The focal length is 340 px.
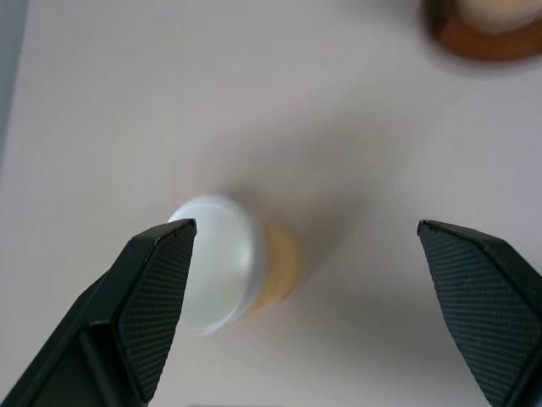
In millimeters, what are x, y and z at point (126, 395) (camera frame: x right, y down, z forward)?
(-28, 37, 63)

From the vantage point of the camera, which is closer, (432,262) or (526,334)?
(526,334)

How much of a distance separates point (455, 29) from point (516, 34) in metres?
0.036

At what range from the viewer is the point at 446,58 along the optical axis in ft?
0.747

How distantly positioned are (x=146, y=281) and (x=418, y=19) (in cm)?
26.6

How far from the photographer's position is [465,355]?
0.263 feet

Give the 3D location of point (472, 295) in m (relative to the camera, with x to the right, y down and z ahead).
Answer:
(0.047, 0.021, 0.076)

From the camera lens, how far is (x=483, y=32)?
0.703 ft

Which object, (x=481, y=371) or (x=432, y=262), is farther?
(x=432, y=262)

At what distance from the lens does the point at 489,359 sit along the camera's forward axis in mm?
72

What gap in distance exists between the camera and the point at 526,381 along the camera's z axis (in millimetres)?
63

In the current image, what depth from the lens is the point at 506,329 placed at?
66mm

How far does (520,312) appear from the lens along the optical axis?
6.2 centimetres

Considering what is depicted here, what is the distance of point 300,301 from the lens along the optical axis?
0.240m

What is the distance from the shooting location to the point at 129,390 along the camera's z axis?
64mm

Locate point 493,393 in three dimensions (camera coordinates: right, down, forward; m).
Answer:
(0.047, 0.040, 0.071)

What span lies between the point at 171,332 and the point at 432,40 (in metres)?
0.254

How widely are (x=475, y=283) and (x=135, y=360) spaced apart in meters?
0.075

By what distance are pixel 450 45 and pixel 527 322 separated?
22.1 centimetres

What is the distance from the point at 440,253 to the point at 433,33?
0.208 meters
